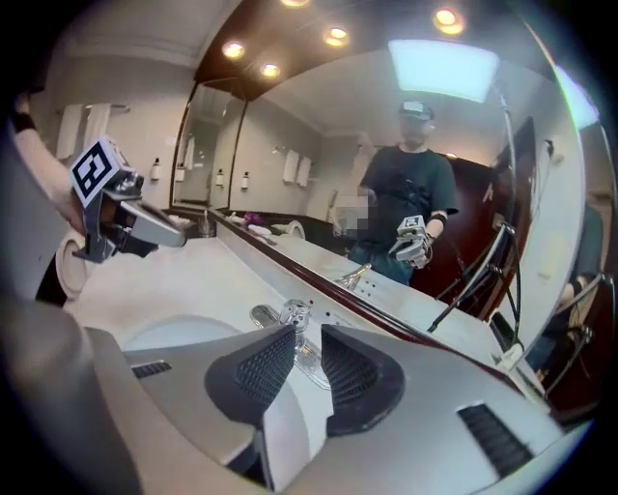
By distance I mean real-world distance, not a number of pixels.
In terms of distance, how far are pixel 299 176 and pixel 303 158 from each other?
0.24 metres

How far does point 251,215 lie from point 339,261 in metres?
1.08

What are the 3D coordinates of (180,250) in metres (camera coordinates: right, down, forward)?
(-0.579, 0.002, 0.523)

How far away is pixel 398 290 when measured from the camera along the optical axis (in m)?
0.64

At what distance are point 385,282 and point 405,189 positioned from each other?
498mm

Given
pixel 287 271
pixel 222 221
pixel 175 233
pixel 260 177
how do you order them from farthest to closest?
1. pixel 260 177
2. pixel 222 221
3. pixel 287 271
4. pixel 175 233

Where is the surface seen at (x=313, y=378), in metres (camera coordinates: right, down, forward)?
(0.006, 0.240, 0.223)

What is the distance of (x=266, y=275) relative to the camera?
0.47 m

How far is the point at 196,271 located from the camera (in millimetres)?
435

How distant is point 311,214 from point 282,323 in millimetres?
1958

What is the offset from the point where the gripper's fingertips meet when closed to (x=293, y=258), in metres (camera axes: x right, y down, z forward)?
(-0.041, -0.030, 0.296)

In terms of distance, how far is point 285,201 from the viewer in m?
1.78

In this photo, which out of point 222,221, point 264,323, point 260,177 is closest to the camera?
point 264,323

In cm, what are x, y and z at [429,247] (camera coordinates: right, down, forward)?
(40.5, -0.9, 41.7)

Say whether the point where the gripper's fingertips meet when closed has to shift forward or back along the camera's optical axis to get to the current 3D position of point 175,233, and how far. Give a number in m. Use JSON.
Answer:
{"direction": "forward", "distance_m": 0.047}

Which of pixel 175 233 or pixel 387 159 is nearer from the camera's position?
pixel 175 233

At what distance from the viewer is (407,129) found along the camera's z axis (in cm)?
55.8

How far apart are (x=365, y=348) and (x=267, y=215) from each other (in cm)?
174.5

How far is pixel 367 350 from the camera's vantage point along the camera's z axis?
2.65 inches

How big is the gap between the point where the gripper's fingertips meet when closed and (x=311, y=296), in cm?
26.2

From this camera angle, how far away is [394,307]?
0.50 m

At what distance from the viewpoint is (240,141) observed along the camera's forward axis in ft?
3.70

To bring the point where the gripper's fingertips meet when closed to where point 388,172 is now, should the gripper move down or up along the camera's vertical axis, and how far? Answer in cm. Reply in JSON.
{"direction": "up", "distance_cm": 48.4}

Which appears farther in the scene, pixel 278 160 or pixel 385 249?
pixel 278 160

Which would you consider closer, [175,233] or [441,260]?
[175,233]

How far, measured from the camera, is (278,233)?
47.16 inches

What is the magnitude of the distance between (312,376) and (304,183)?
1.94 metres
